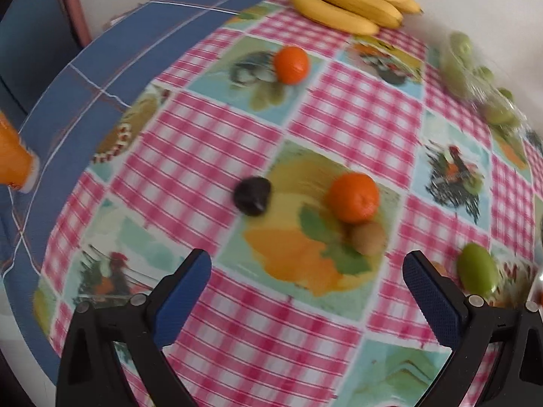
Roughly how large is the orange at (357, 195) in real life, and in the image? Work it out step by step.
Real span: about 3.7 cm
Opposite edges: (333, 213), (375, 183)
Span in the image = sqrt((375 - 333)^2 + (213 - 183)^2) = 52 px
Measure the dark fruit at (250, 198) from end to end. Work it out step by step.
Real span: about 2.7 cm
Opposite edges: (247, 215), (256, 176)
Span in the image = sqrt((256 - 247)^2 + (215 - 176)^2) = 40 px
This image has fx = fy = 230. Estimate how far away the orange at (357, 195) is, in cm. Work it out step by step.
Depth = focal length * real span / span in the image = 230 * 3.7 / 52 = 16.4 cm
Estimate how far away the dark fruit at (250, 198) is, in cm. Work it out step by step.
Depth = focal length * real span / span in the image = 230 * 2.7 / 40 = 15.5 cm
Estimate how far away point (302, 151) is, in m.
0.20
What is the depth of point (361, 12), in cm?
25.7
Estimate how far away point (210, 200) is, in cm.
16.7
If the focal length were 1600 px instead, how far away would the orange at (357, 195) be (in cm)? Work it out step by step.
Depth = focal length * real span / span in the image = 1600 * 3.7 / 52 = 113.8 cm
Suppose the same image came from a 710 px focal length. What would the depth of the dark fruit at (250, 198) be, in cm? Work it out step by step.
Depth = focal length * real span / span in the image = 710 * 2.7 / 40 = 47.9 cm
